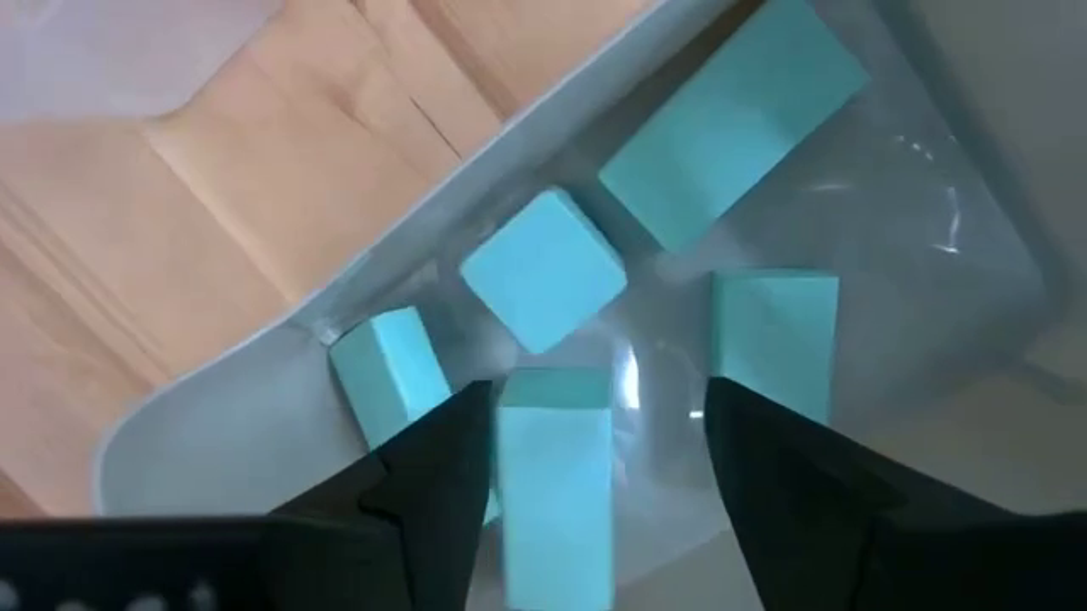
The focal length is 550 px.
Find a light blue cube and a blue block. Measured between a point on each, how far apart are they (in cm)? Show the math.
Light blue cube: pixel (546, 274), depth ≈ 13.3 cm
Blue block: pixel (783, 75), depth ≈ 12.7 cm
Difference across the image ≈ 7.2 cm
Depth difference = 13.3 - 12.7 = 0.6 cm
Straight-line distance = √(difference across the image² + depth difference²) = √(7.2² + 0.6²) = 7.2 cm
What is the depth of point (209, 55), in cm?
15.9
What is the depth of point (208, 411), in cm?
11.6
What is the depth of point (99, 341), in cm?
18.4
